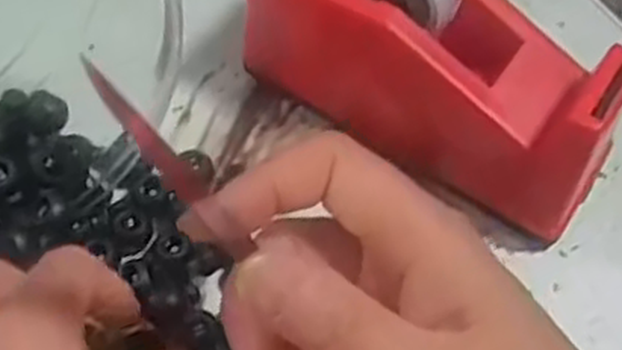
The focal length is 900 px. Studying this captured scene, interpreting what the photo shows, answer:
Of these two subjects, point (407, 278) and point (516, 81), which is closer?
point (407, 278)

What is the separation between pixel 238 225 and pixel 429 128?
0.134m

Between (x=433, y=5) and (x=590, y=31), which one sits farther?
(x=590, y=31)

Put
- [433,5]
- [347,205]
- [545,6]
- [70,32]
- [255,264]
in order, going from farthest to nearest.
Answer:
[545,6] > [70,32] > [433,5] > [347,205] > [255,264]

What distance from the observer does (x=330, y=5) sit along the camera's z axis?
33.2 centimetres

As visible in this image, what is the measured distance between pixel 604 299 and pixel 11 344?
0.215 metres

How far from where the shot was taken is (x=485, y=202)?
35.0 centimetres

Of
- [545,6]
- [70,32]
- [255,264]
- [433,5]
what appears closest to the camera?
[255,264]

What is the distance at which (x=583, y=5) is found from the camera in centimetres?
41.9

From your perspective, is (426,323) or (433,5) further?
(433,5)

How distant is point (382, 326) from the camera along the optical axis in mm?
212

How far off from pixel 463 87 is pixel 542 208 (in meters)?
0.057

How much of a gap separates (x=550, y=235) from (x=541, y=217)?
10mm

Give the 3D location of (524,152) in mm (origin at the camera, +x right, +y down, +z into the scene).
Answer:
(78, -8, 325)

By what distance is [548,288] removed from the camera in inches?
13.58

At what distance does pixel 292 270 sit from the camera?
0.693ft

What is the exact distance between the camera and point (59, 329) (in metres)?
0.246

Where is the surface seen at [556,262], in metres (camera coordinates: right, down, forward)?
(0.097, 0.035, 0.351)

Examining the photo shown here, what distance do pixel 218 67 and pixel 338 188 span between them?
17.3 centimetres

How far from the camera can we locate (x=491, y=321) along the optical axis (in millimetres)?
217

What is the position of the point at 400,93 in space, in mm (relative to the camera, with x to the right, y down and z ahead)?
(34, -31, 340)

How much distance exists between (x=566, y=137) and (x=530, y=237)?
55 mm

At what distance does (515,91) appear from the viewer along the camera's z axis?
12.87 inches
